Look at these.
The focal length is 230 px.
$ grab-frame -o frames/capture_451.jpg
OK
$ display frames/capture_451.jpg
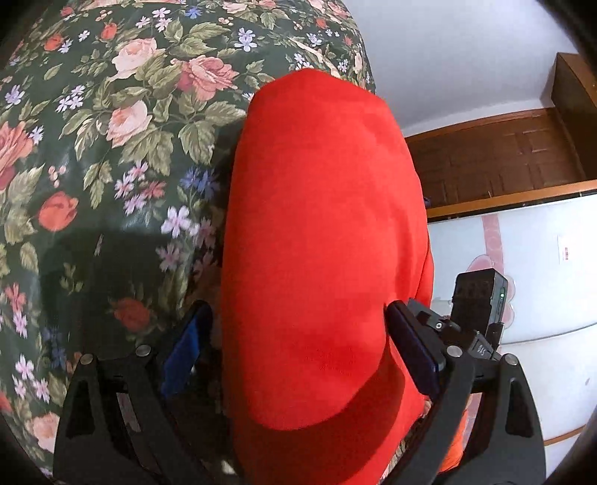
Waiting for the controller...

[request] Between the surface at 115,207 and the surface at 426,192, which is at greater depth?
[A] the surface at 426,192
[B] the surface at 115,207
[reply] A
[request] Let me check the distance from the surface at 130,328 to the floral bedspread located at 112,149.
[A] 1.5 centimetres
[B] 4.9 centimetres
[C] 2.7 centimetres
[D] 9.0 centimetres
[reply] D
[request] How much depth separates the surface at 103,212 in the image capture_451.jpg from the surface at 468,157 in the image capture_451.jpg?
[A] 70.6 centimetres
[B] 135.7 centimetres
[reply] B
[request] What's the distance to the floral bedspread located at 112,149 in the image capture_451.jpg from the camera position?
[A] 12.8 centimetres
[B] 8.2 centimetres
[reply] B
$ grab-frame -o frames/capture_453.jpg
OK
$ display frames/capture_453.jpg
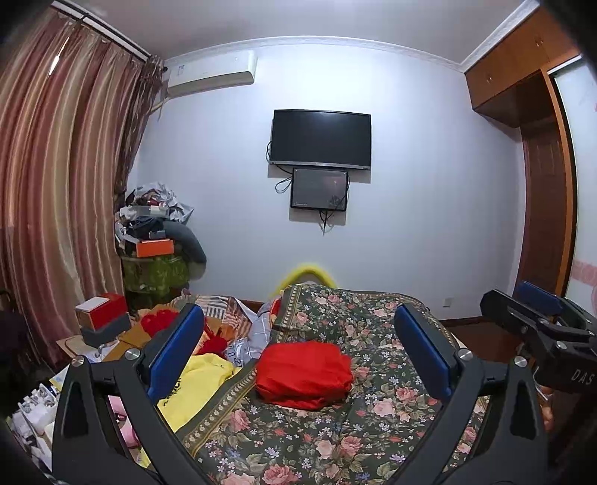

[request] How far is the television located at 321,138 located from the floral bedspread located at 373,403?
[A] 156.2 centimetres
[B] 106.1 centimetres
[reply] A
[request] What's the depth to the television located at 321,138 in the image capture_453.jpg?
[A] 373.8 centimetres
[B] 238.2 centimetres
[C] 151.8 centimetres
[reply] C
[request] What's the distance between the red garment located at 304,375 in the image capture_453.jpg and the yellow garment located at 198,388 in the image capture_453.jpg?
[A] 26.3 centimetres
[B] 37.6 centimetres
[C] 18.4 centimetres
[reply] A
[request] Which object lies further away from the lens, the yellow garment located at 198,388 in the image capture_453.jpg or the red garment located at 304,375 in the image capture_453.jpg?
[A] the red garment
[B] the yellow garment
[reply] A
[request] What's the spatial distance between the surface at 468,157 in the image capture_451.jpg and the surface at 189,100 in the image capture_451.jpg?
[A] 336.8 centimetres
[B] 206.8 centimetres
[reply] B
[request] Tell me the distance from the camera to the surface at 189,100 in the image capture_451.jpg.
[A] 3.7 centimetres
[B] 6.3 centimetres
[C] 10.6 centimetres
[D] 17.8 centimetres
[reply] C
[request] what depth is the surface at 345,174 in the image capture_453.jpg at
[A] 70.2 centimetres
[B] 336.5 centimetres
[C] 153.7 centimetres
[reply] C
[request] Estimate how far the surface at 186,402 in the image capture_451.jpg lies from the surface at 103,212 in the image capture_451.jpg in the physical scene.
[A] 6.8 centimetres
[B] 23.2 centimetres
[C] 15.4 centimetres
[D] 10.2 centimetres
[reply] D
